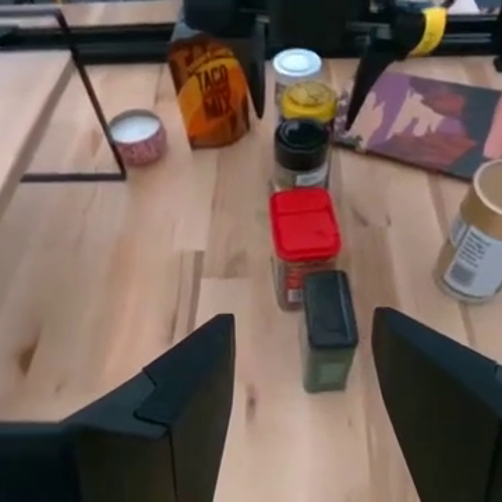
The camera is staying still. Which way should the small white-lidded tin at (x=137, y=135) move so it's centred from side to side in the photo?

right

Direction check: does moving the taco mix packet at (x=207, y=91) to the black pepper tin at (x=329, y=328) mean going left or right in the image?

right

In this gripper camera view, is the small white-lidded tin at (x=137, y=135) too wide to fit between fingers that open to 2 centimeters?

yes

